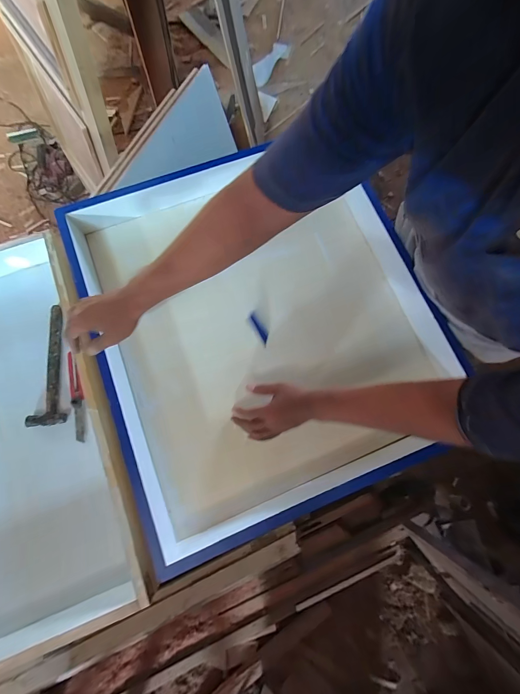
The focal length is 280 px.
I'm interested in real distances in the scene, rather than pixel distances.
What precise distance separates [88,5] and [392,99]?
102.96 inches

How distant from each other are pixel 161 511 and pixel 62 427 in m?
0.30

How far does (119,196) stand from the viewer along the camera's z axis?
24.52 inches

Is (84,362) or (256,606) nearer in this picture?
(84,362)

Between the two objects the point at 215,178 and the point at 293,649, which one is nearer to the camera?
the point at 215,178

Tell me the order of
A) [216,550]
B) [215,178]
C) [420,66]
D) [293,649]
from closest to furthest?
[420,66]
[216,550]
[215,178]
[293,649]

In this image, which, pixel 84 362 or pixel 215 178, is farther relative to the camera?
pixel 215 178

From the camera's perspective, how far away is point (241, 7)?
5.893 ft

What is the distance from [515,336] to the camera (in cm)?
29.1

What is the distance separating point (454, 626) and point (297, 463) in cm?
126.2

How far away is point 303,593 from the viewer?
118.9 centimetres

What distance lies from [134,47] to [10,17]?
1.13m

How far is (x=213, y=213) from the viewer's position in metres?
0.38

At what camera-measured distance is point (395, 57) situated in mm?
214

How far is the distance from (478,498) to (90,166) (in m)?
2.34

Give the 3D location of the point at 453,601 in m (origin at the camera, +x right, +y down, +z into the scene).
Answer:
(0.802, 1.052, 1.270)

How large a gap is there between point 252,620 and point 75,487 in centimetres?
98.8

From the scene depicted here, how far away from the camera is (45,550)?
586 millimetres

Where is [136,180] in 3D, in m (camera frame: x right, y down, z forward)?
(-0.454, -0.615, 0.998)

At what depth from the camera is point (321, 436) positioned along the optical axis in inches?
25.20

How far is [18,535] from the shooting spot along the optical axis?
0.59 metres

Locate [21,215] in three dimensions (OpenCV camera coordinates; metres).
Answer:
(-1.386, -0.762, 1.559)

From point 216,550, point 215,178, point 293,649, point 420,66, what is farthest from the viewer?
point 293,649
